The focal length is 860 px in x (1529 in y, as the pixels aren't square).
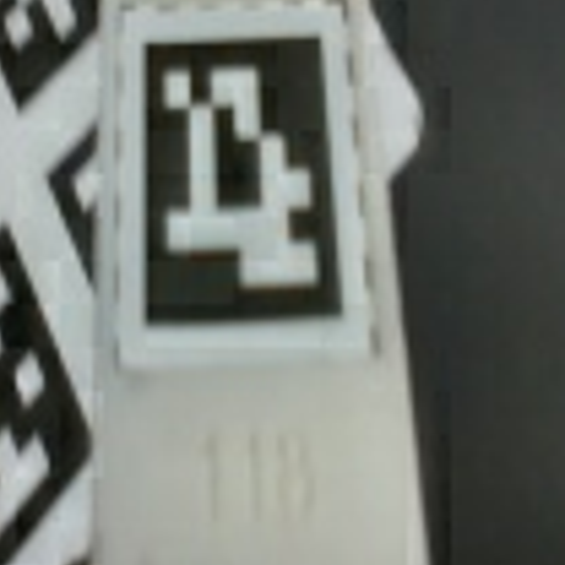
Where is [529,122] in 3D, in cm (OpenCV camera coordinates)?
(7.3, -2.7, 26.3)

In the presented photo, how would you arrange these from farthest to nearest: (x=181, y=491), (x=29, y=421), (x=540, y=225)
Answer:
(x=540, y=225)
(x=29, y=421)
(x=181, y=491)

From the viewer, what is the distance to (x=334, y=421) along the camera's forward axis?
8.8 centimetres

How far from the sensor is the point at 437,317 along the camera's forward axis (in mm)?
249

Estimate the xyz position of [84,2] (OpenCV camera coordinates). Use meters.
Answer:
(-0.060, -0.048, 0.255)

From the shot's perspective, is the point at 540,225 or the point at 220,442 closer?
the point at 220,442

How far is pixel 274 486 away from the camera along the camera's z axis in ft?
0.284

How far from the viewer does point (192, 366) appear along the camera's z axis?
8.8 cm

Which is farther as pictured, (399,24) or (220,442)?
(399,24)

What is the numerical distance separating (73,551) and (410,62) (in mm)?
128

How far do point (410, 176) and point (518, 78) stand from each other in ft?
0.127

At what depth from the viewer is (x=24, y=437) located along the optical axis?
0.230 metres

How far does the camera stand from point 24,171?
0.800 ft

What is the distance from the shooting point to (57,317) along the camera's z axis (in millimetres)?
237

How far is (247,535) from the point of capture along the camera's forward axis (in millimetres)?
85

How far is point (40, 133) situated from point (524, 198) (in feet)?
0.466

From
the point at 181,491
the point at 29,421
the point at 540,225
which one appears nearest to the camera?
the point at 181,491

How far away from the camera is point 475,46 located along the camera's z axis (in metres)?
0.266

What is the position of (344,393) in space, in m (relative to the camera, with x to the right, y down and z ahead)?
(0.006, 0.006, 0.089)

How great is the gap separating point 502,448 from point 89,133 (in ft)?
0.417

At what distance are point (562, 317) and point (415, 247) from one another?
0.138 ft

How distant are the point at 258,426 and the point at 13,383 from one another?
162 millimetres

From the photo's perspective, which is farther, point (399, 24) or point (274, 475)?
point (399, 24)
